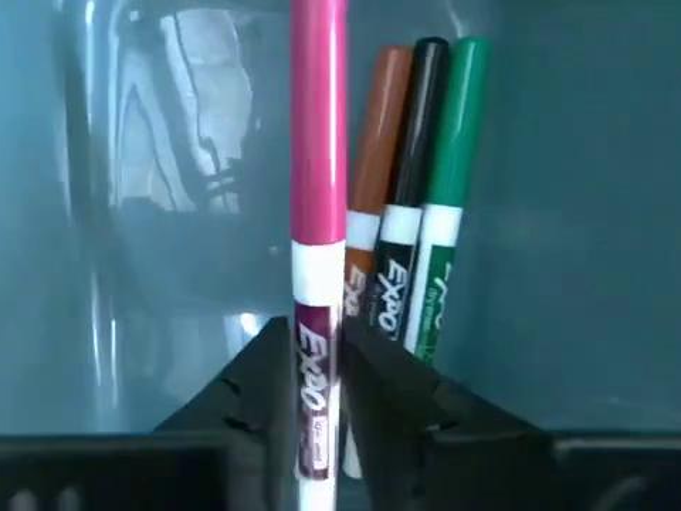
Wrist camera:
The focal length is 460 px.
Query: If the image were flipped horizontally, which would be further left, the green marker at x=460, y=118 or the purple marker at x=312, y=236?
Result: the green marker
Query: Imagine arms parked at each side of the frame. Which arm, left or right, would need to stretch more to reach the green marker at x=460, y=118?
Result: left
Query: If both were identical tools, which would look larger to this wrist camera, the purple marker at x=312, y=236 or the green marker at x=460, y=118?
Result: the purple marker
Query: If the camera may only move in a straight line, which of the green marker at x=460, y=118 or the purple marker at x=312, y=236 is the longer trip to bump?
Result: the green marker
